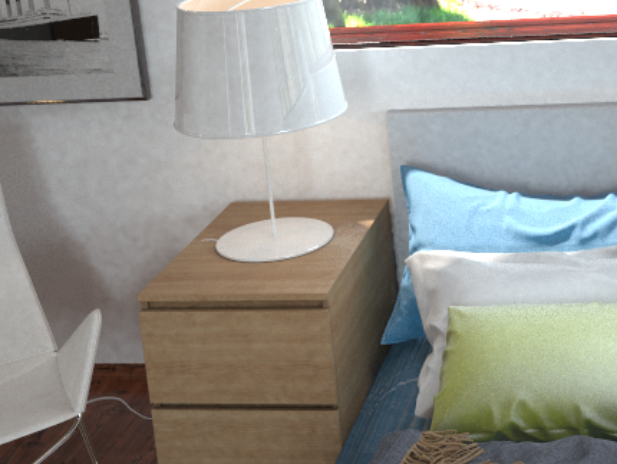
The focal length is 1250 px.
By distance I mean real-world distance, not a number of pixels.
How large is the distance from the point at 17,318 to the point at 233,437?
640mm

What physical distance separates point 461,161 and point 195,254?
69 cm

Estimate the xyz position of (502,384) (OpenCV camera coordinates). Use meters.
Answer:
(0.37, 0.29, 2.44)

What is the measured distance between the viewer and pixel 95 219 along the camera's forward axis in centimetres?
355

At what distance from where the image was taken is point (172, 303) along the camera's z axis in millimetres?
2856

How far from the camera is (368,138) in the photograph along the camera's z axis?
325 cm

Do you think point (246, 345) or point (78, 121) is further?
point (78, 121)

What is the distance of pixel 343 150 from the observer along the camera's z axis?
328cm

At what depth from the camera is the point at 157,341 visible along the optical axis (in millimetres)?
2871

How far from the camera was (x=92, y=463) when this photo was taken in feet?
10.0

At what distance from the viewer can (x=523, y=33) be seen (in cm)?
308

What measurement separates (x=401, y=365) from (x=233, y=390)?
372 mm

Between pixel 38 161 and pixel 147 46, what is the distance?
466 millimetres

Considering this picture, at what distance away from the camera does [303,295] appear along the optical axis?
8.99 ft

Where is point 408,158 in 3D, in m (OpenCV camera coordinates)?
(0.25, -0.18, 3.20)

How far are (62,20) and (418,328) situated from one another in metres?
1.24

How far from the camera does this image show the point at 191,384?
114 inches

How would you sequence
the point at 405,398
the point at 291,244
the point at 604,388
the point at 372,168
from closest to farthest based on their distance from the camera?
the point at 604,388 → the point at 405,398 → the point at 291,244 → the point at 372,168

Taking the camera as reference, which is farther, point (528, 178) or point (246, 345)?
point (528, 178)

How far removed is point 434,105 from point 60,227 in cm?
111

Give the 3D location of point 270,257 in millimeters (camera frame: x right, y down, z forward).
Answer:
(-84, 55, 2943)

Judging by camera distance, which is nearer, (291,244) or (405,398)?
(405,398)

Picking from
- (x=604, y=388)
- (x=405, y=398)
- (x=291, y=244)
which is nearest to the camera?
(x=604, y=388)
